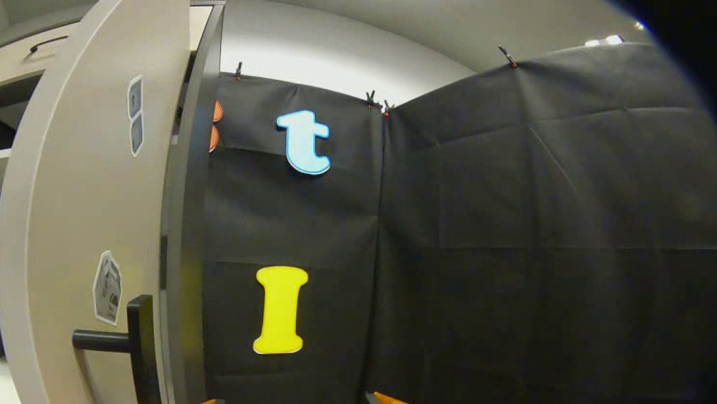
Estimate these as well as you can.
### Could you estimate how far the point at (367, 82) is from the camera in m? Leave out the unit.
1.501

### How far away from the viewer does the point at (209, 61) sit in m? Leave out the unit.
0.371

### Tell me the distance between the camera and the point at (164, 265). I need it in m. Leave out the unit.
0.267

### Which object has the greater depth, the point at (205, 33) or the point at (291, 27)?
point at (291, 27)

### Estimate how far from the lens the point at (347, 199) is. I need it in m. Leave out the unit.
1.129

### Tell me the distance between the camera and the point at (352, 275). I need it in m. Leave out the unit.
1.074

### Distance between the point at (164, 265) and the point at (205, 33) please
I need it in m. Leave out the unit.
0.384

